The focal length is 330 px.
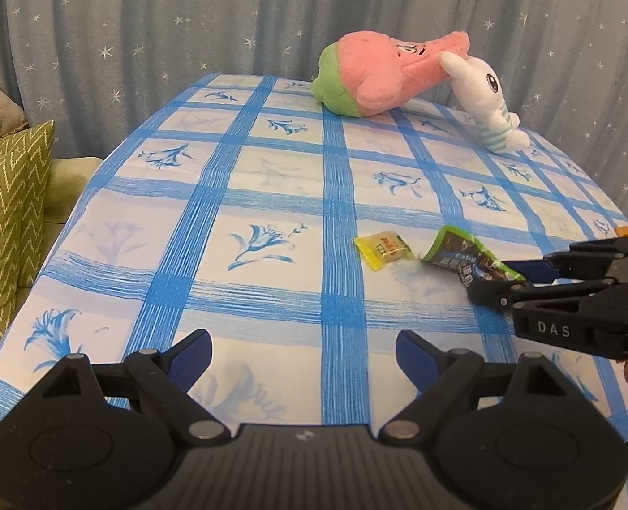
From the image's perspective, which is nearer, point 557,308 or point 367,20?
point 557,308

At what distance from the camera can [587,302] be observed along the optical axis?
0.405 ft

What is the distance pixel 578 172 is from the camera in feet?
1.701

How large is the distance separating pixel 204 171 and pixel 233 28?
0.458 metres

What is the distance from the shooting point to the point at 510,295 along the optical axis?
0.192 m

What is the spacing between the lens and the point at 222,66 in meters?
0.613

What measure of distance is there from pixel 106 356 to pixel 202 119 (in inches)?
13.26

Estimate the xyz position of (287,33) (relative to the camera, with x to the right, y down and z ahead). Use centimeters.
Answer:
(-5.1, -45.5, 58.0)

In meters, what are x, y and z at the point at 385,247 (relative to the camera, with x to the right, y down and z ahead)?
(0.055, -0.006, 0.255)

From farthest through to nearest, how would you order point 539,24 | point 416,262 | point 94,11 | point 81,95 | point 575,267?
point 81,95
point 539,24
point 94,11
point 416,262
point 575,267

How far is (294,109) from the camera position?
1.513 ft

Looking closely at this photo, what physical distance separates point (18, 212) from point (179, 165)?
1.550 feet

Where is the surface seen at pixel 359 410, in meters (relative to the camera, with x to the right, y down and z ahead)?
(0.025, 0.085, 0.167)

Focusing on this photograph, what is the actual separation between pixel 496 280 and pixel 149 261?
0.812ft

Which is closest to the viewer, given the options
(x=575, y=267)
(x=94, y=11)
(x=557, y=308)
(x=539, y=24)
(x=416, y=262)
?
(x=557, y=308)

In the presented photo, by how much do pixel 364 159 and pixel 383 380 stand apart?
0.260 meters

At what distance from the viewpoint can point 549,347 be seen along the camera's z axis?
0.210 m

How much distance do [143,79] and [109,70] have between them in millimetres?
87

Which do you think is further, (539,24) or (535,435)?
(539,24)

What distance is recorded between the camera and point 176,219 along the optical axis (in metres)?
0.256

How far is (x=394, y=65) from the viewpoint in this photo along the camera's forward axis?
39.5cm

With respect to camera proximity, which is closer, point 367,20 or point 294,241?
point 294,241

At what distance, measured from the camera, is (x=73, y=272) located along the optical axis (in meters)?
0.197
